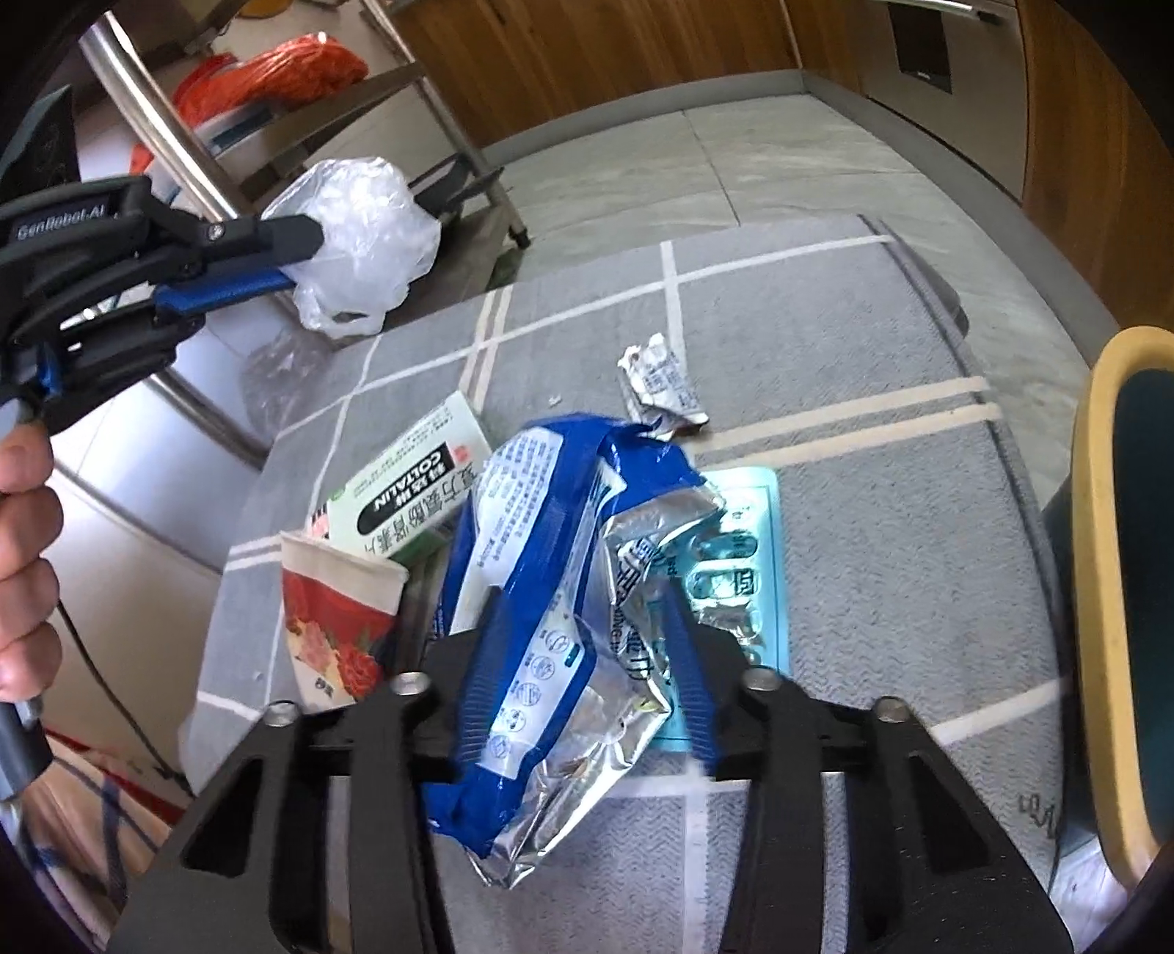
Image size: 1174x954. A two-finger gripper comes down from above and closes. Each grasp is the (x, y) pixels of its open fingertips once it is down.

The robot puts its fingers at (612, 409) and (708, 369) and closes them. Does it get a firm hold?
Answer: Yes

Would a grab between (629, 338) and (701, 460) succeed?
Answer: No

